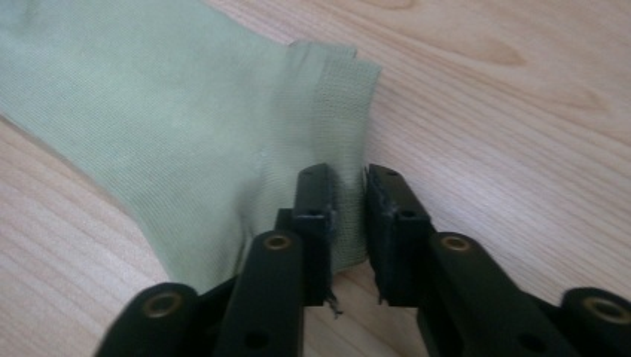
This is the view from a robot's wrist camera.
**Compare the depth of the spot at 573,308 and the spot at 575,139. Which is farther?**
Of the spot at 573,308 and the spot at 575,139, the one with the larger depth is the spot at 575,139.

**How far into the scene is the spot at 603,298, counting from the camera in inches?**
The spot at 603,298 has a depth from the camera of 2.2 inches.

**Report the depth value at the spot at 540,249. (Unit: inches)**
The spot at 540,249 has a depth from the camera of 4.6 inches.

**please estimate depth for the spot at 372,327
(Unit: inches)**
The spot at 372,327 appears at a camera distance of 4.3 inches.

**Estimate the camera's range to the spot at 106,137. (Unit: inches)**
Relative to the camera, the spot at 106,137 sits at a depth of 4.0 inches.

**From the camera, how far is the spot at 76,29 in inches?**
The camera is separated from the spot at 76,29 by 4.4 inches.

